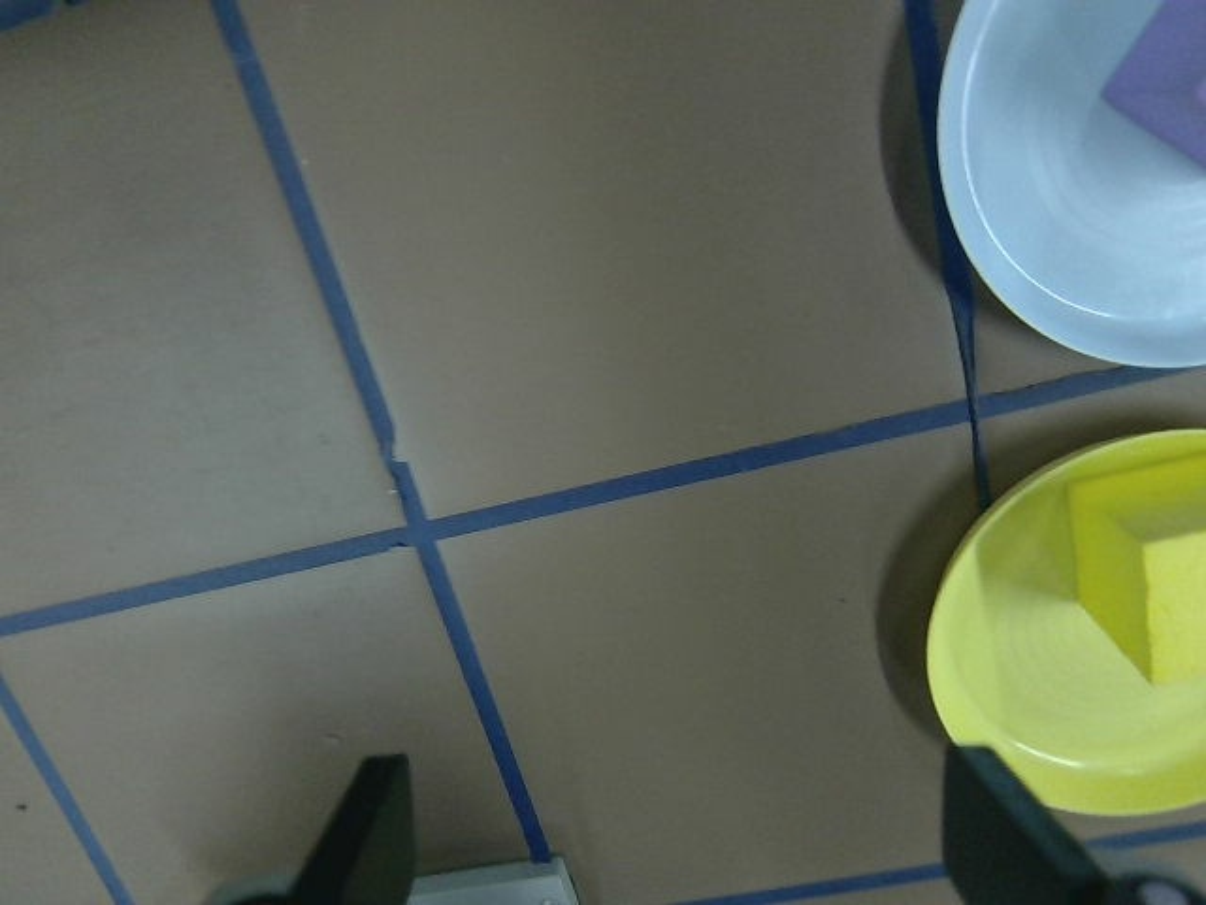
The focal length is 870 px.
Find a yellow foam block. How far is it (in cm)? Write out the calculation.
Pixel: (1152, 574)
Edge pixels: (1137, 470), (1137, 666)
Span in pixels = 666 - 470 = 196 px
True span: about 7.6 cm
Depth = focal length * true span / span in pixels = 870 * 7.6 / 196 = 33.7 cm
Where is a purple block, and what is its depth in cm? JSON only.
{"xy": [1163, 85], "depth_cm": 30.8}
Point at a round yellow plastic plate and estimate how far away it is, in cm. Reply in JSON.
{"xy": [997, 677], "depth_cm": 39.1}
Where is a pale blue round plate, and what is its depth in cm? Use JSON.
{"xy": [1026, 208], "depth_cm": 32.4}
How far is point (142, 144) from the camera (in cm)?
34.2
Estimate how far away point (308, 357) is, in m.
0.370
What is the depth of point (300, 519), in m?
0.397
